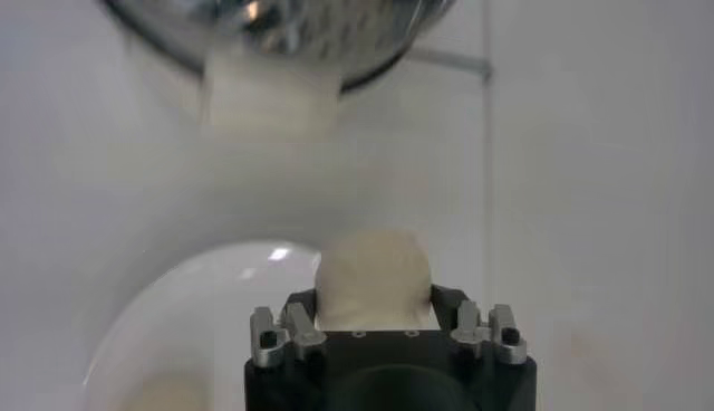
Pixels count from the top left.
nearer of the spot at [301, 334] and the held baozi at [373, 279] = The spot at [301, 334].
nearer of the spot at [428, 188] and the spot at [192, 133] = The spot at [192, 133].
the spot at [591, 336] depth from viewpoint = 17.8 inches.
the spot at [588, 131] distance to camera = 19.1 inches.
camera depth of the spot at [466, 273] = 20.5 inches.
